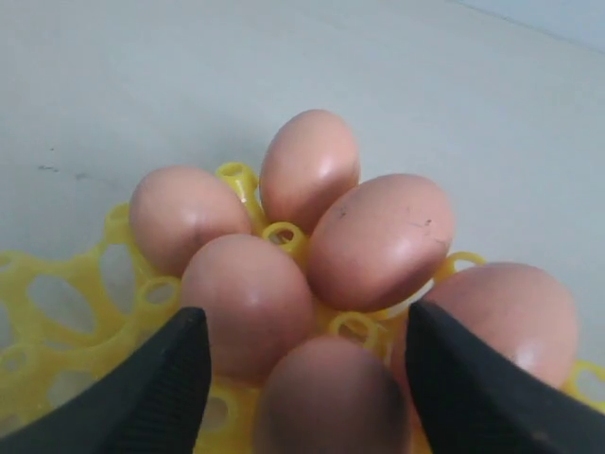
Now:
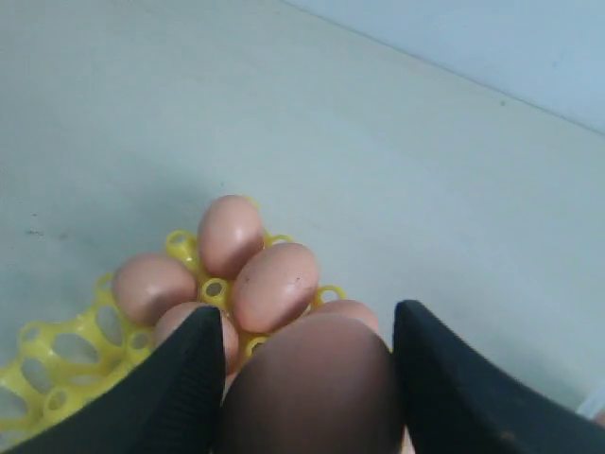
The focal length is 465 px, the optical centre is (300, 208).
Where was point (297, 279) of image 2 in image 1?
[425, 222]
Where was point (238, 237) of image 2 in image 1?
[324, 169]
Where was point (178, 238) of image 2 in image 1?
[233, 171]
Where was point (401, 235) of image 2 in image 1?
[544, 225]
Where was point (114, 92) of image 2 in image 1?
[176, 40]
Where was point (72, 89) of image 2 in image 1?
[128, 34]
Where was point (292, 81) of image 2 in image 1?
[388, 46]
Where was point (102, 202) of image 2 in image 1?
[139, 144]
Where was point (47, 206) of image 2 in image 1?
[72, 141]
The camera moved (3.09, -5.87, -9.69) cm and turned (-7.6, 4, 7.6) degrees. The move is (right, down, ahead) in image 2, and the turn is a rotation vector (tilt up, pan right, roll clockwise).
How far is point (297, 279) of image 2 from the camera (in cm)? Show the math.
Match in image 1: (425, 222)
Lens distortion: small
With the camera's turn undone = (425, 222) rotated by (7.6, -4, -7.6) degrees = (388, 146)
Parallax in y = 146 − 279 = -133 px
Pixels from centre = 146 − 208 = -62 px
Depth = (focal length × move down − pixels from centre × move ahead) ÷ parallax = (465 × (-5.87) − (-62) × (-9.69)) ÷ (-133) = (-2729.55 − 600.78) ÷ (-133) = -3330.33 ÷ (-133) = 25.0 cm
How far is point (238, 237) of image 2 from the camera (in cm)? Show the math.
Match in image 1: (324, 169)
Lens distortion: small
With the camera's turn undone = (324, 169) rotated by (7.6, -4, -7.6) degrees = (282, 105)
Parallax in y = 105 − 237 = -132 px
Pixels from centre = 105 − 208 = -103 px
Depth = (focal length × move down − pixels from centre × move ahead) ÷ parallax = (465 × (-5.87) − (-103) × (-9.69)) ÷ (-132) = (-2729.55 − 998.07) ÷ (-132) = -3727.62 ÷ (-132) = 28.2 cm
